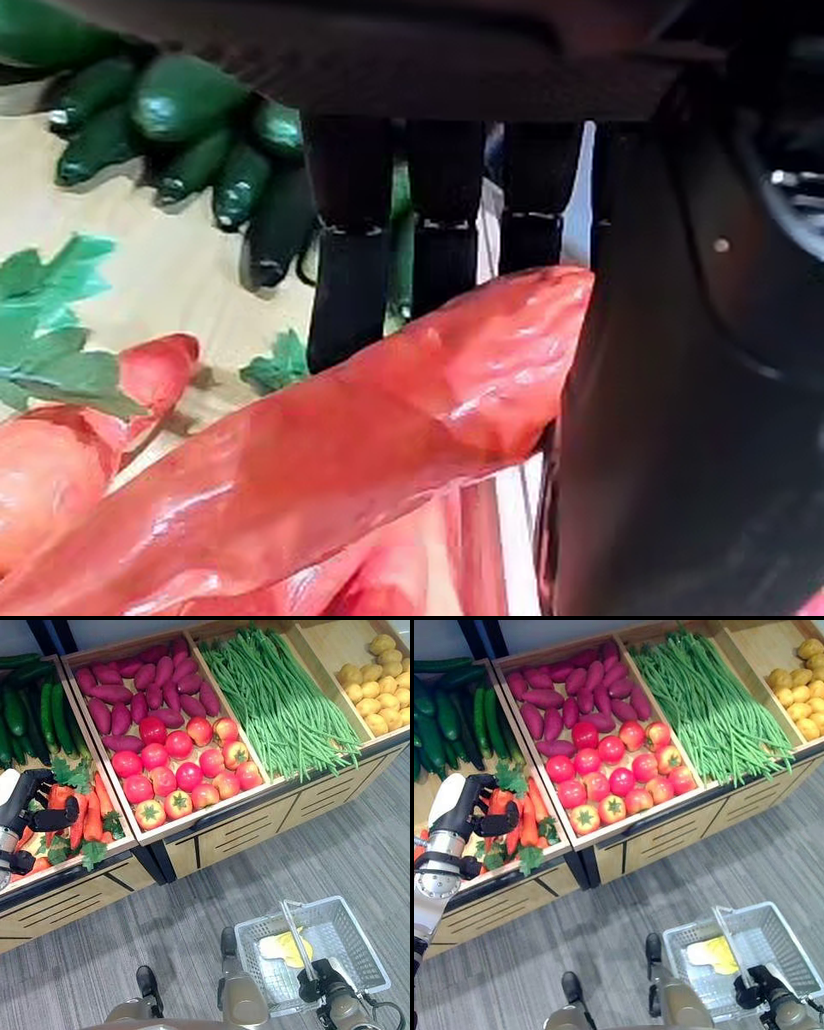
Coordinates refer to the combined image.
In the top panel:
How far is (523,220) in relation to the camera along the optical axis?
15.3 centimetres

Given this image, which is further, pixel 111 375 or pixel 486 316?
pixel 111 375

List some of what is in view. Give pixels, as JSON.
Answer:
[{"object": "orange carrot", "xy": [297, 478]}]

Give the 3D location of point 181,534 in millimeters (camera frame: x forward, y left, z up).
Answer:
(121, 40, -40)

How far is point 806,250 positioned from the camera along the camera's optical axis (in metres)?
0.049

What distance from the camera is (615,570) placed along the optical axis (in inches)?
3.34

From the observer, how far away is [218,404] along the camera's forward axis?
0.313 meters

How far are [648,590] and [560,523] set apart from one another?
16 mm

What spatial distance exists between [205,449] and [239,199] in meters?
0.326

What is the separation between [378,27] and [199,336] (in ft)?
1.023

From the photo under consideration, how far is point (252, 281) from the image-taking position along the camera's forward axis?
408 mm

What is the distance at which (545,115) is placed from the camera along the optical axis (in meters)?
0.083

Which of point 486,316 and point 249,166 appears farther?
point 249,166

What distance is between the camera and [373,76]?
73mm

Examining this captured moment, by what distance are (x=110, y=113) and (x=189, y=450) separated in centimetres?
34.4

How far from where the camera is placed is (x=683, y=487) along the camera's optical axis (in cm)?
7.1

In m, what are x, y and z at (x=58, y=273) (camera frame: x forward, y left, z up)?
(0.307, 0.155, 0.016)

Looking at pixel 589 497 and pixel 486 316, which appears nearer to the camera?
pixel 589 497
